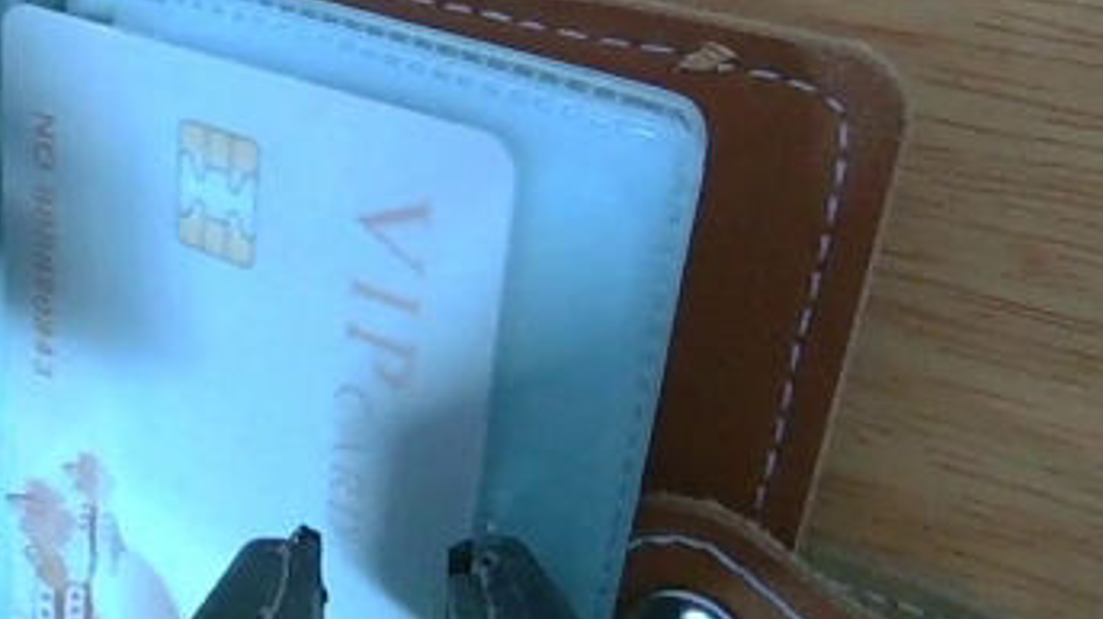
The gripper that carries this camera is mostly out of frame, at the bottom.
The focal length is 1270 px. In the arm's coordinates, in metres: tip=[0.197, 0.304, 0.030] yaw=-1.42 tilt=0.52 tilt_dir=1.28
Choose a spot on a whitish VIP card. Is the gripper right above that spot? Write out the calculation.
Whitish VIP card: at (245, 335)
Where the gripper would land: (432, 550)
Offset right in the image ≈ -0.018 m
Offset up in the image ≈ 0.016 m
Image right, in the arm's axes = (cos(yaw), sin(yaw)) = (cos(-1.42), sin(-1.42)) = (0.150, -0.989)
Image up, in the arm's axes = (-sin(yaw), cos(yaw)) = (0.989, 0.150)
Move = offset right × image right + offset up × image up = -0.018 × (0.150, -0.989) + 0.016 × (0.989, 0.150) = (0.013, 0.020) m
Target = tip + move = (0.197, 0.304) + (0.013, 0.020) = (0.210, 0.324) m
Length of the move = √(0.013² + 0.020²) = 0.024 m
Lined up (within 0.02 m)? 0.024 ≥ 0.02, so no
